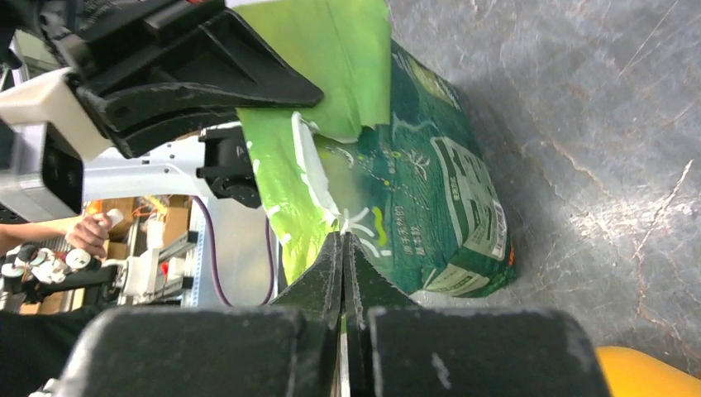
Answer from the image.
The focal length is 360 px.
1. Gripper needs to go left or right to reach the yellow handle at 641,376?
For the yellow handle at 641,376, it's right.
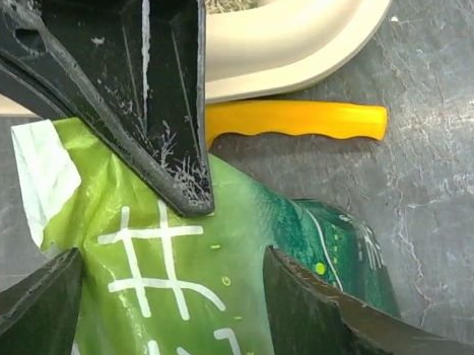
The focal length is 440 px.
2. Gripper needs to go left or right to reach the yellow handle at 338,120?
For the yellow handle at 338,120, it's right.
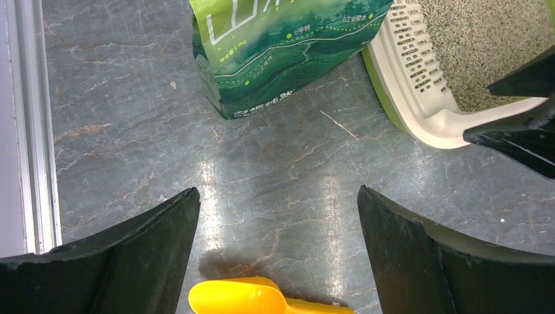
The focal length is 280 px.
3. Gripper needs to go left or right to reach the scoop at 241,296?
For the scoop at 241,296, it's left.
